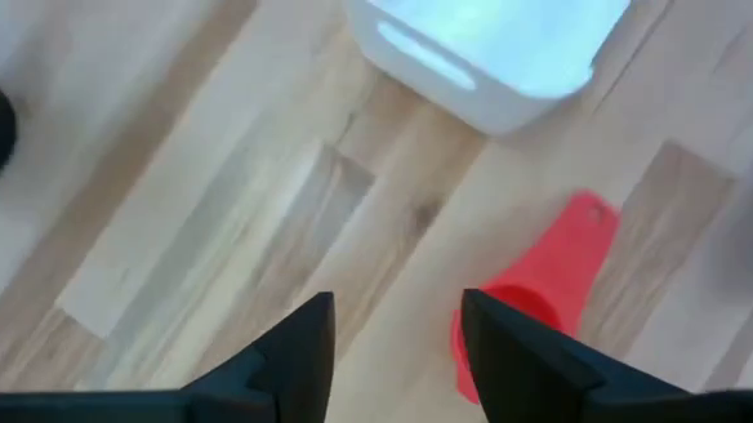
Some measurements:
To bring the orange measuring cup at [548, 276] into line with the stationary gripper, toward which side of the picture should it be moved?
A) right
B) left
B
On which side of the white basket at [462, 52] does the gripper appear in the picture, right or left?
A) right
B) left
B
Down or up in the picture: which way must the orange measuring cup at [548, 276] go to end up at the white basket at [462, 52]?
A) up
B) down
A
